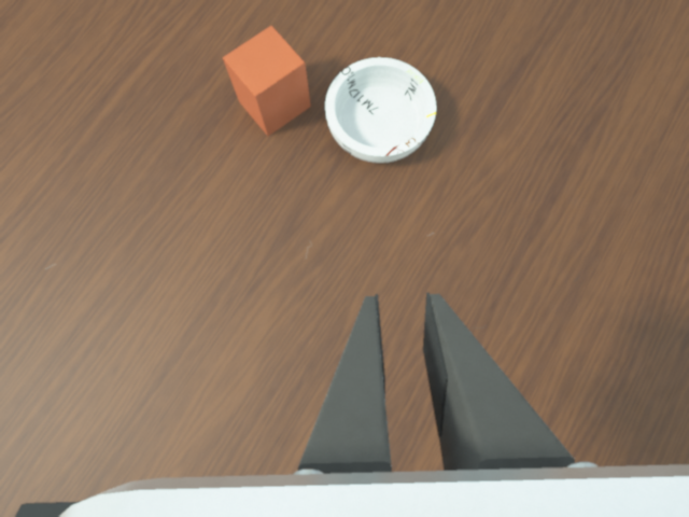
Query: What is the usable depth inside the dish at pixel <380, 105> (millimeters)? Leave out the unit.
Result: 16
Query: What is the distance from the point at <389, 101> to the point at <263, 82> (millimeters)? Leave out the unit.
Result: 80
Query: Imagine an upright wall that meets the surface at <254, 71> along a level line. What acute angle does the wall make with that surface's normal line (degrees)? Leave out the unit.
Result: 0
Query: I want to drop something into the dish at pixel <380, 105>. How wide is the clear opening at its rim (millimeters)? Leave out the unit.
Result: 53
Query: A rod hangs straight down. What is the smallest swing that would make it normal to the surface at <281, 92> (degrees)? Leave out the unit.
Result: 90
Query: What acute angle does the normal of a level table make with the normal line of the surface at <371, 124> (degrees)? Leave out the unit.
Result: 0
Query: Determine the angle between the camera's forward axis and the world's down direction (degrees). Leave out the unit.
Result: 15
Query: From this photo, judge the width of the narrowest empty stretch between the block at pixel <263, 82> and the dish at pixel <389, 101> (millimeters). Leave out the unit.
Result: 12
